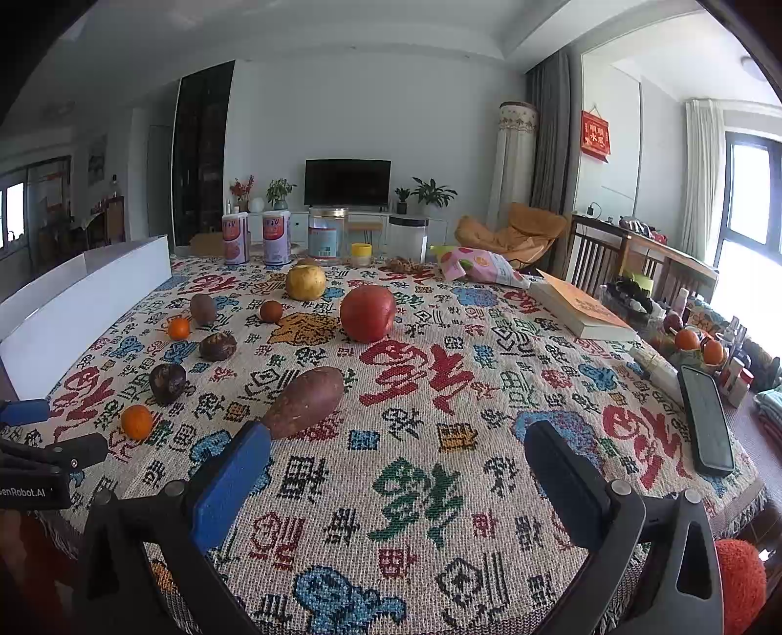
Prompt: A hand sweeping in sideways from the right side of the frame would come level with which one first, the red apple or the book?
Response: The book

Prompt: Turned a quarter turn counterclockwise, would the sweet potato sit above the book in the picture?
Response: No

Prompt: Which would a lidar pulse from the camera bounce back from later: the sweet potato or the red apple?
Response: The red apple

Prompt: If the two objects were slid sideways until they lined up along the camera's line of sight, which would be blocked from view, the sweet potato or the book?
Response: The book

